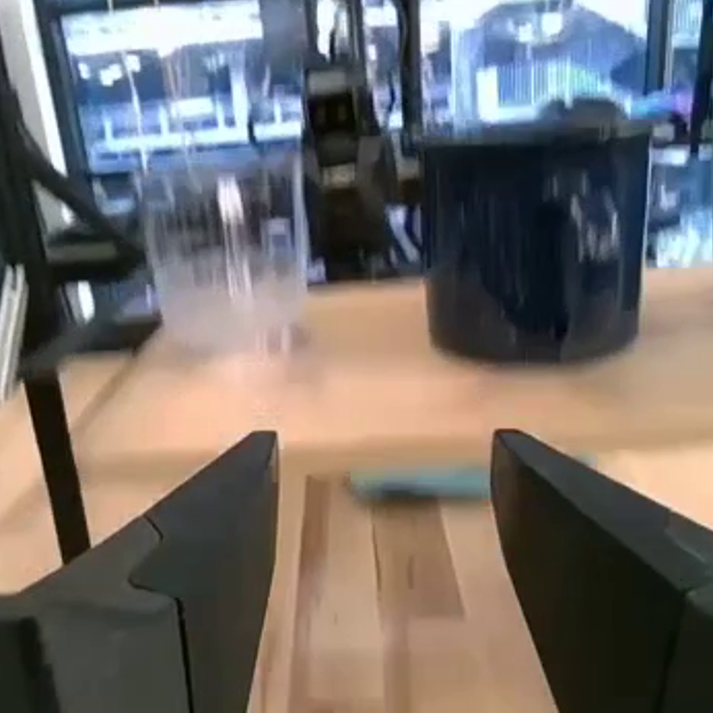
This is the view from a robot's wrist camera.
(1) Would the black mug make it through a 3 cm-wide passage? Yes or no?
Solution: no
